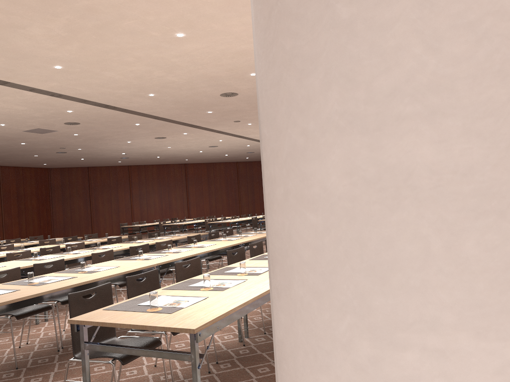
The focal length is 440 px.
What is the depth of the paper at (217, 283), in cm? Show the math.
Edge pixels: (189, 286), (245, 279)
True span ≈ 47.0 cm
Span in the image = sqrt((245 - 189)^2 + (286 - 279)^2) = 56 px
Depth = focal length * true span / span in the image = 440 * 47.0 / 56 = 369.3 cm
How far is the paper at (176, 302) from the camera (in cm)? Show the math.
Edge pixels: (138, 305), (206, 297)
True span ≈ 48.9 cm
Span in the image = sqrt((206 - 138)^2 + (305 - 297)^2) = 68 px
Depth = focal length * true span / span in the image = 440 * 48.9 / 68 = 316.4 cm
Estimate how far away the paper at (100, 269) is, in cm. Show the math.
Edge pixels: (76, 270), (118, 266)
True span ≈ 48.7 cm
Span in the image = sqrt((118 - 76)^2 + (270 - 266)^2) = 42 px
Depth = focal length * true span / span in the image = 440 * 48.7 / 42 = 510.2 cm
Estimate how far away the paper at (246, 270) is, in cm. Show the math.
Edge pixels: (228, 270), (267, 271)
True span ≈ 37.8 cm
Span in the image = sqrt((267 - 228)^2 + (271 - 270)^2) = 39 px
Depth = focal length * true span / span in the image = 440 * 37.8 / 39 = 426.5 cm
